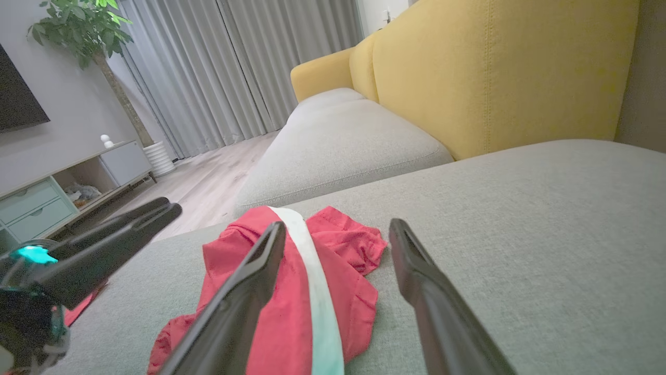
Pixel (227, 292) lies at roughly 7 centimeters from the camera.
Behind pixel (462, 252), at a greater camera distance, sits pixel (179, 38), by 283 centimeters.
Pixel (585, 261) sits 19 centimeters from the camera.
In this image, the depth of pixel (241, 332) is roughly 7 centimeters.
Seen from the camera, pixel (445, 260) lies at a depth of 22 centimeters.
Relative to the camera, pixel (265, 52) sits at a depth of 319 centimeters.
